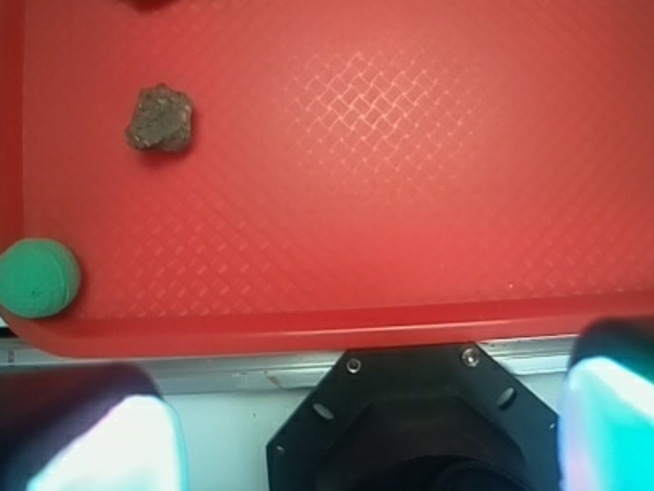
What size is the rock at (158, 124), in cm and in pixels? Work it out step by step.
True span ≈ 3.5 cm
Opposite edges: (157, 150), (162, 84)
Apparent span = √((162 − 157)² + (150 − 84)²) = 66 px
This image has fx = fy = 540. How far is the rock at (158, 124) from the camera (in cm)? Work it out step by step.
Distance from the camera = focal length × true span / apparent span = 540 × 3.5 / 66 = 28.6 cm
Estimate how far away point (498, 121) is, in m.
0.297
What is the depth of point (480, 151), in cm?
29.6
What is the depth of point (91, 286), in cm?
28.5
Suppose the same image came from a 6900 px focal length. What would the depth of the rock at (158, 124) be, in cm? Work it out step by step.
Distance from the camera = focal length × true span / apparent span = 6900 × 3.5 / 66 = 365.9 cm
